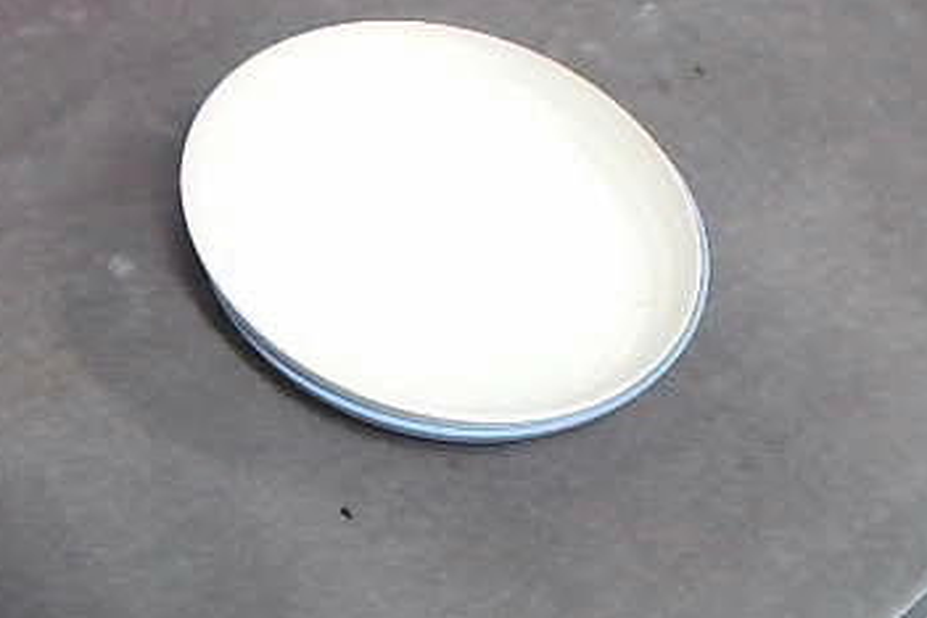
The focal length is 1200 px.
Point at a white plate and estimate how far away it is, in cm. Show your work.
Pixel: (442, 228)
Endpoints: (188, 229), (701, 229)
Size in pixels = 701 - 188 = 513 px
Real size: about 20.4 cm
Depth = focal length * real size / size in pixels = 1200 * 20.4 / 513 = 47.7 cm
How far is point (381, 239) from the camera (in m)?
0.481
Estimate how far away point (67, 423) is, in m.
0.417
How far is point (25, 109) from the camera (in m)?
0.490
